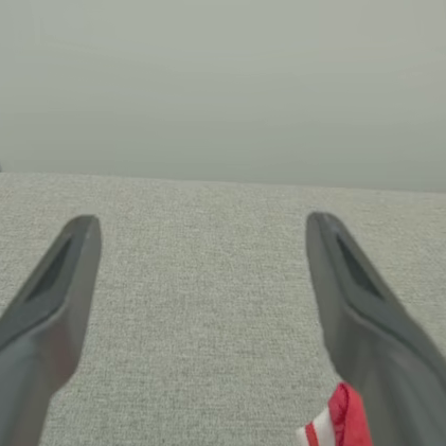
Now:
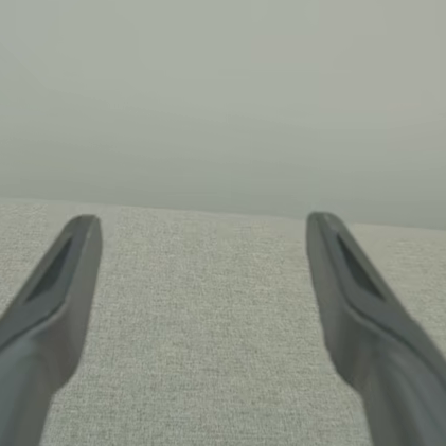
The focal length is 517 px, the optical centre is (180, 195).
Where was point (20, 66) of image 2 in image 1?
[27, 33]
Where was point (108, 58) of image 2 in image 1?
[119, 23]
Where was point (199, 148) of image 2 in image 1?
[217, 116]
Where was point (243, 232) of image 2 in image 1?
[269, 203]
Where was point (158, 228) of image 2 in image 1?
[180, 200]
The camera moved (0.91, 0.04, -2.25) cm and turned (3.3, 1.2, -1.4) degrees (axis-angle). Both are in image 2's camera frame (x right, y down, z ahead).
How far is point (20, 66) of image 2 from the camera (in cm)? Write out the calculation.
Same point in image 1: (27, 33)
Lens distortion: small
Corrected for the turn = (27, 33) rotated by (-3.3, -1.2, 1.4) degrees = (21, 60)
Disparity in y = 60 - 66 = -6 px, too small to triangulate
Depth ≈ 60.3 cm
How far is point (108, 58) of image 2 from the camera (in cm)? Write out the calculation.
Same point in image 1: (119, 23)
Lens distortion: small
Corrected for the turn = (119, 23) rotated by (-3.3, -1.2, 1.4) degrees = (113, 54)
Disparity in x = 113 - 108 = 5 px, too small to triangulate
Depth ≈ 59.1 cm
